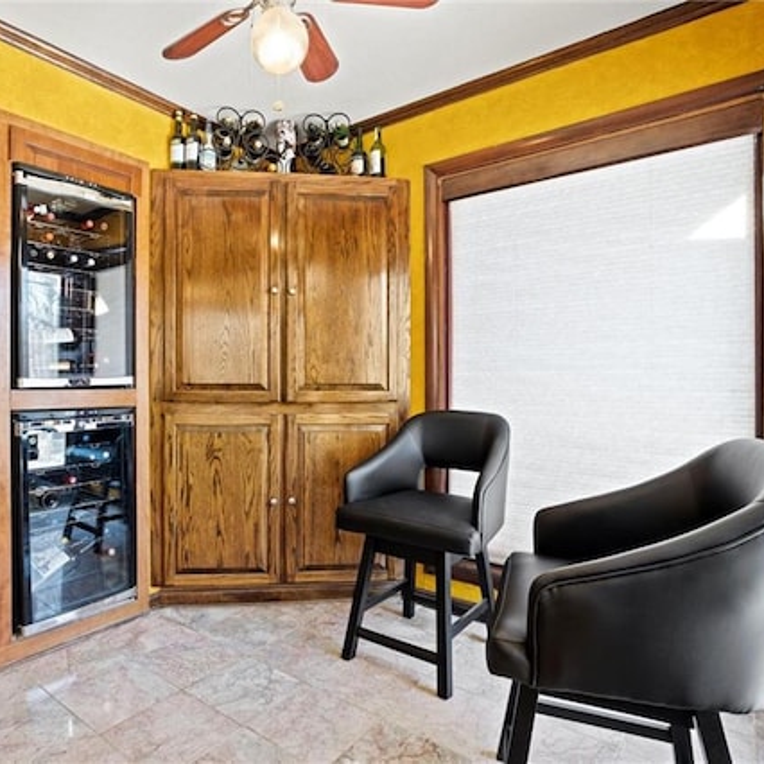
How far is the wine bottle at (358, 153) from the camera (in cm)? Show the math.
Opposite edges: (357, 131), (359, 175)
Physical span ≈ 23.5 cm
Apparent span = √((359 − 357)² + (175 − 131)²) = 44 px
Focal length ≈ 540 px
Depth = focal length × physical span / apparent span = 540 × 23.5 / 44 = 288.4 cm
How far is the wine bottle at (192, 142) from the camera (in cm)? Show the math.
Opposite edges: (193, 114), (189, 168)
Physical span ≈ 27.4 cm
Apparent span = √((193 − 189)² + (168 − 114)²) = 54 px
Depth = focal length × physical span / apparent span = 540 × 27.4 / 54 = 274.0 cm
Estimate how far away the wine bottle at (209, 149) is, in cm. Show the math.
Opposite edges: (208, 120), (208, 170)
Physical span ≈ 25.4 cm
Apparent span = 170 − 120 = 50 px
Depth = focal length × physical span / apparent span = 540 × 25.4 / 50 = 274.3 cm
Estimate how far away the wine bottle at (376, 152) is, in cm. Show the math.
Opposite edges: (376, 128), (376, 176)
Physical span ≈ 25.6 cm
Apparent span = 176 − 128 = 48 px
Depth = focal length × physical span / apparent span = 540 × 25.6 / 48 = 288.0 cm
